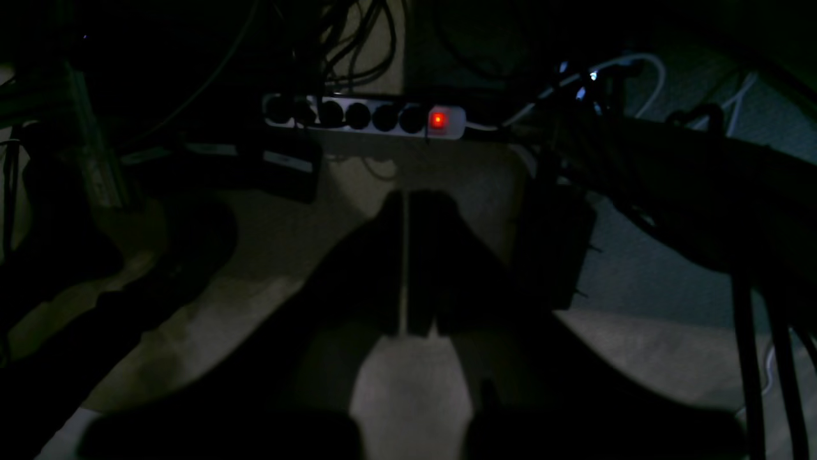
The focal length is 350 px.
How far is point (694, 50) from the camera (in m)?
0.515
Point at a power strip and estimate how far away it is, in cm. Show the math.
Location: (350, 114)
Endpoints: (262, 108), (465, 123)
Apparent size = sqrt((465 - 262)^2 + (123 - 108)^2) = 204 px
Physical size ≈ 31.2 cm
Distance = focal length * physical size / apparent size = 350 * 31.2 / 204 = 53.5 cm
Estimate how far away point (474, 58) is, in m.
0.552
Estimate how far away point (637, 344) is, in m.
0.741
